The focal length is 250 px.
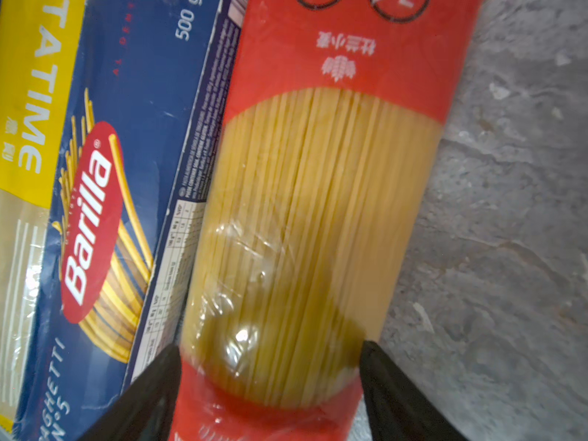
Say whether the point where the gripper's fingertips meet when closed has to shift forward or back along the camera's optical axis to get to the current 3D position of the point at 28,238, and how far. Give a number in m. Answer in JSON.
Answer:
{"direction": "forward", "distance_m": 0.024}

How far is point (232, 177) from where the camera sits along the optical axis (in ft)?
0.303

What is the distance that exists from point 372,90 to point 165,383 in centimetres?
11.2

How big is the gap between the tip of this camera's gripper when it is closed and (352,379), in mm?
35

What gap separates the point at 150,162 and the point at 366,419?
141mm

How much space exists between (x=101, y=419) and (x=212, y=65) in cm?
10.9

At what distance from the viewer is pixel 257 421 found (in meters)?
0.090

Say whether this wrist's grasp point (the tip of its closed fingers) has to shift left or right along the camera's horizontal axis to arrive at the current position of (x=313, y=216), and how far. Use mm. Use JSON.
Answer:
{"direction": "right", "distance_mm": 18}

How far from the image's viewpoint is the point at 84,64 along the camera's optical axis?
0.095 metres

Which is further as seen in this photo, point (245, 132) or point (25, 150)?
point (25, 150)

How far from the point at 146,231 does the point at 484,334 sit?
14.0 centimetres

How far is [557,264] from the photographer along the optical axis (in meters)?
0.101

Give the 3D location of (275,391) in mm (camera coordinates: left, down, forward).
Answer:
(7, 58, 91)

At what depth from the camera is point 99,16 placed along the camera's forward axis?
9.1 cm

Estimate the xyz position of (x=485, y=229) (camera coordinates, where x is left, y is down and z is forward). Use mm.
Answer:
(-73, 3, 104)

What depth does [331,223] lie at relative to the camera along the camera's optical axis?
0.287 feet

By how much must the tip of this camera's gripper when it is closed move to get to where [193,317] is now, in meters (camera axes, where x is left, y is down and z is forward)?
(0.029, -0.012, 0.002)

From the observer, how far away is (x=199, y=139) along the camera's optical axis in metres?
0.096

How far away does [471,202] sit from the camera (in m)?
0.105

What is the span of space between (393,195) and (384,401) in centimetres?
6.4

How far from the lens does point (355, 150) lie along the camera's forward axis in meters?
0.085

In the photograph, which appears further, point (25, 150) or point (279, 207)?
point (25, 150)

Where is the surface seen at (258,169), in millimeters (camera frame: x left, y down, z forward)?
(14, -18, 89)

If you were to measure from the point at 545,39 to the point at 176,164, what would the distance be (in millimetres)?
141
